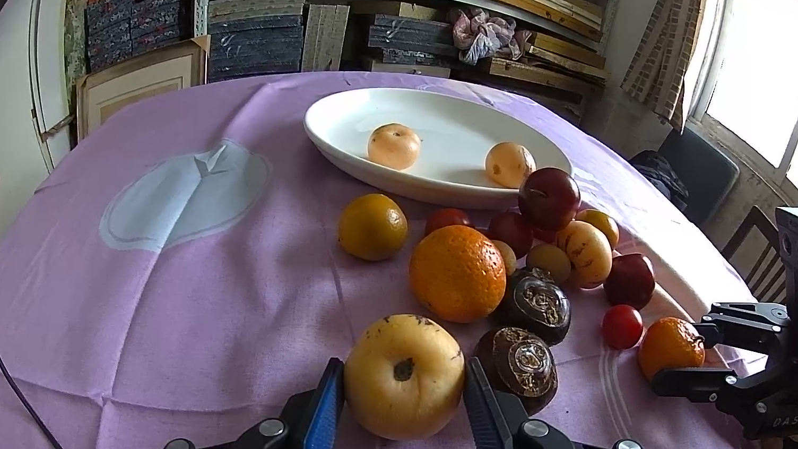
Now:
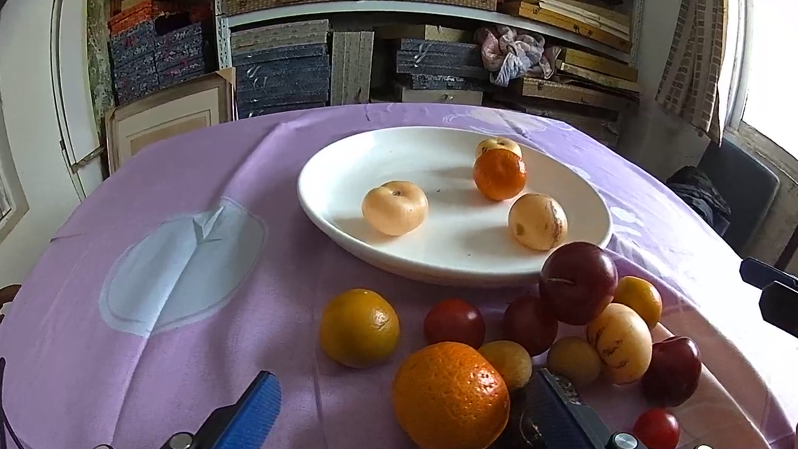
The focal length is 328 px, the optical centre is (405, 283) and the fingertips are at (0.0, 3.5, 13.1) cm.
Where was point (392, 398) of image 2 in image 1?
[407, 277]
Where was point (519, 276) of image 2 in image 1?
[502, 194]
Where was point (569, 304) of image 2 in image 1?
[542, 213]
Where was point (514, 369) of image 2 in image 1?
[505, 256]
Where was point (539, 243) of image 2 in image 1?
[513, 182]
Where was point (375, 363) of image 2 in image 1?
[386, 257]
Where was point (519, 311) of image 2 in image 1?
[502, 222]
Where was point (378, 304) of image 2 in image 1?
[391, 205]
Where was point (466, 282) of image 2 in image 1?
[457, 201]
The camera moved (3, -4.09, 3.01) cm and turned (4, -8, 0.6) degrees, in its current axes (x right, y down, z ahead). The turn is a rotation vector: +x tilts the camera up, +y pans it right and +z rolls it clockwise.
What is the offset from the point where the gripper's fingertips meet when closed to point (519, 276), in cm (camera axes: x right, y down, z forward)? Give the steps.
In image 1: (502, 194)
Lens distortion: too large to triangulate
Estimated depth ≈ 16.4 cm
Right of the camera ≈ 5.9 cm
Down from the camera ≈ -0.4 cm
From the fingertips = (right, down, depth) - fingertips = (5.9, -0.4, 16.4) - (0.0, 3.5, 13.1) = (5.9, -3.9, 3.3) cm
Between the fingers? no
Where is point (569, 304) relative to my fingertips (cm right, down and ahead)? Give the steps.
In image 1: (542, 213)
Lens distortion: too large to triangulate
Estimated depth ≈ 13.6 cm
Right of the camera ≈ 7.5 cm
Down from the camera ≈ 0.9 cm
From the fingertips = (right, down, depth) - fingertips = (7.5, 0.9, 13.6) - (0.0, 3.5, 13.1) = (7.5, -2.6, 0.5) cm
Between the fingers? no
